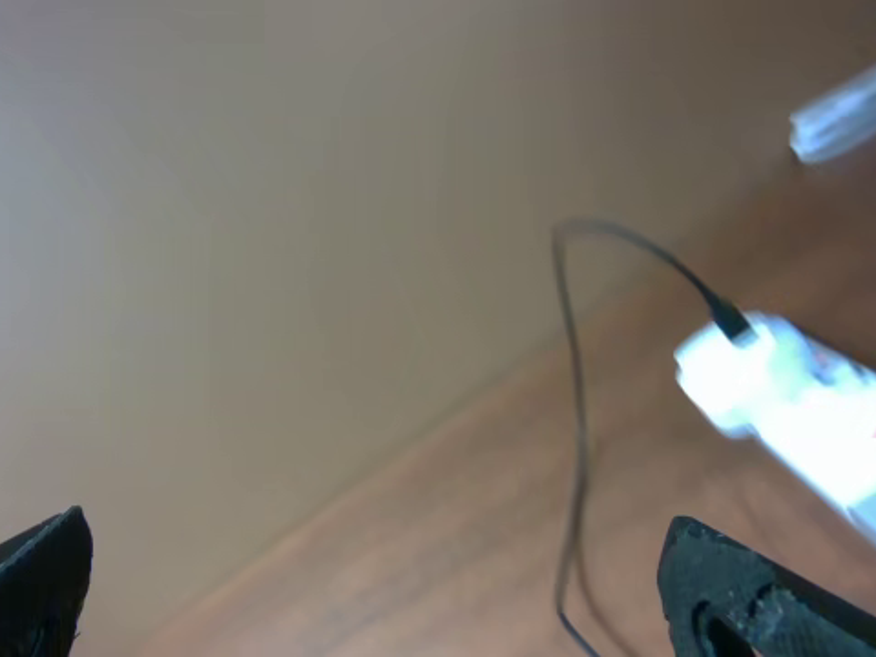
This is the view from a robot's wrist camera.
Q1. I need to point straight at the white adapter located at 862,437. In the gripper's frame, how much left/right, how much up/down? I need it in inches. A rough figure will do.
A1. right by 10 in; down by 4 in

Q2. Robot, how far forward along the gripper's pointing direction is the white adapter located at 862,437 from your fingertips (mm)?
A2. 173 mm

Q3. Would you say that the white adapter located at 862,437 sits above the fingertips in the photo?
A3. yes

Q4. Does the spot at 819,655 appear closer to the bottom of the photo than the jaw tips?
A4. yes

